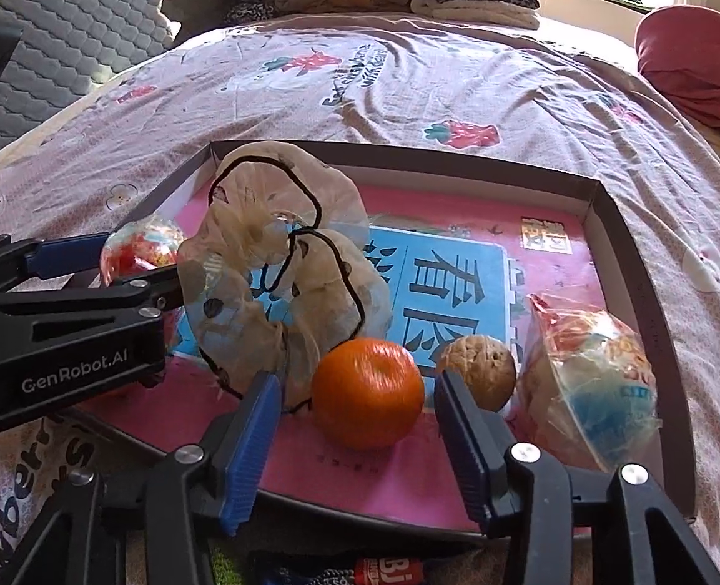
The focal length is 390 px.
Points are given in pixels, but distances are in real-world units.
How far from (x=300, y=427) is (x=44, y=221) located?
12.19 inches

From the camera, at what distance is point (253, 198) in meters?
0.16

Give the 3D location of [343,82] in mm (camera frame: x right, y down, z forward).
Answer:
(-21, -254, 415)

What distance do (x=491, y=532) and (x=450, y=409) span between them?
39 mm

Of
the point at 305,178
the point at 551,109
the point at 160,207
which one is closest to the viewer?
the point at 305,178

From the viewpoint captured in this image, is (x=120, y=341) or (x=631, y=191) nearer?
(x=120, y=341)

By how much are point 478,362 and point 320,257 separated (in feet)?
0.23

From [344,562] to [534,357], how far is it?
0.309 feet

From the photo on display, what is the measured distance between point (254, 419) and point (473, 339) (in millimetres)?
89

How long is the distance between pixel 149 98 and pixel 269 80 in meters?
0.19

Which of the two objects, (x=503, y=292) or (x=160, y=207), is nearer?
(x=503, y=292)

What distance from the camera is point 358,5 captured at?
913mm

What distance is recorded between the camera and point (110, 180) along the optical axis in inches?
11.53

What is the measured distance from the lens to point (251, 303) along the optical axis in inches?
5.60

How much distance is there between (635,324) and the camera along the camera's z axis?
0.525 feet

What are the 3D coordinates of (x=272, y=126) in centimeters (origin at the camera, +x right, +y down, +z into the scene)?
(-8.6, -16.3, 34.5)

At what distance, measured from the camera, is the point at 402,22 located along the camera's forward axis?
25.08 inches

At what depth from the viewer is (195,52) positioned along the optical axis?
598 mm

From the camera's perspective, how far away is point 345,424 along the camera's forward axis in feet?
0.42

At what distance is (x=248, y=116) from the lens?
365 mm

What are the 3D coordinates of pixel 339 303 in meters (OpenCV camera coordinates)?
(-0.008, 0.004, 0.146)

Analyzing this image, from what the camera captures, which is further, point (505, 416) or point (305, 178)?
point (305, 178)

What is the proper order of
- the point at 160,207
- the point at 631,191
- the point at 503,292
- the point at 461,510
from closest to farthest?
the point at 461,510
the point at 503,292
the point at 160,207
the point at 631,191
